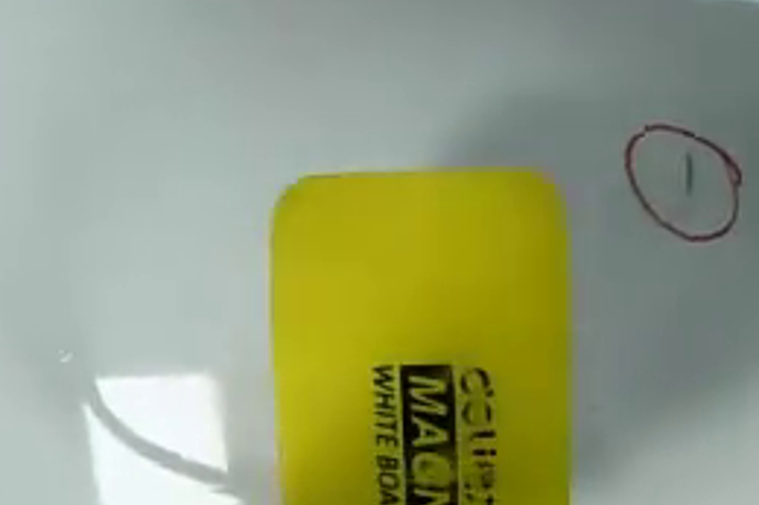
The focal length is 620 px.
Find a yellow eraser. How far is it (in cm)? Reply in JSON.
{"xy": [424, 278], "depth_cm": 9.0}
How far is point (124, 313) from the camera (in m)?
0.180
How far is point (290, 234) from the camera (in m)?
0.091
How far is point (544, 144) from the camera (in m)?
0.180
